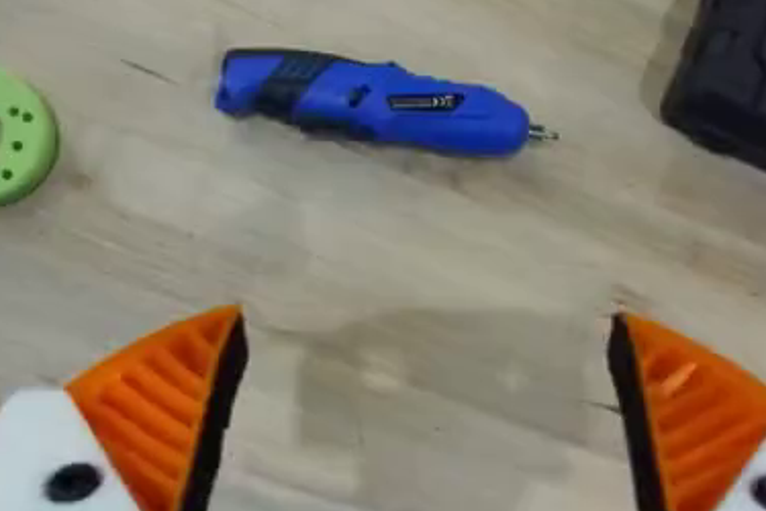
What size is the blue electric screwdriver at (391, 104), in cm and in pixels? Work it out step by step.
True span ~ 22.2 cm
Opposite edges: (221, 78), (544, 128)
Apparent span = sqrt((544 - 221)**2 + (128 - 78)**2) = 327 px
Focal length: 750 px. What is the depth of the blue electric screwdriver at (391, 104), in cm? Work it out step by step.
Distance from the camera = focal length * true span / apparent span = 750 * 22.2 / 327 = 50.9 cm
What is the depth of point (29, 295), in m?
0.481
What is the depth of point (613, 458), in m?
0.525
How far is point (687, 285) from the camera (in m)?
0.541
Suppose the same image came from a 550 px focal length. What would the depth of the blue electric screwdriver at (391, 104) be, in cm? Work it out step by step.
Distance from the camera = focal length * true span / apparent span = 550 * 22.2 / 327 = 37.3 cm
